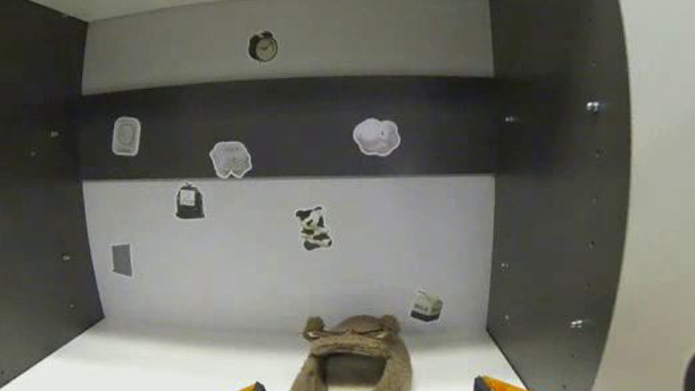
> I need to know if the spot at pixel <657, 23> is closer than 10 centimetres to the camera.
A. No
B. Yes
A
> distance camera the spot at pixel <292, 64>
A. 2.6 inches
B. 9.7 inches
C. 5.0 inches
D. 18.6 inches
D
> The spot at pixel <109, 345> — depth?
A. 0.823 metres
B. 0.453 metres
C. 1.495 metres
B
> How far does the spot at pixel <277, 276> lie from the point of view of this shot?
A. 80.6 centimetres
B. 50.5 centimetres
B
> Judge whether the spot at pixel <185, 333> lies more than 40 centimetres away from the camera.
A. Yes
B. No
A
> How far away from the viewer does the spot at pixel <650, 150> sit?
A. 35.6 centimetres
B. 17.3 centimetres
B
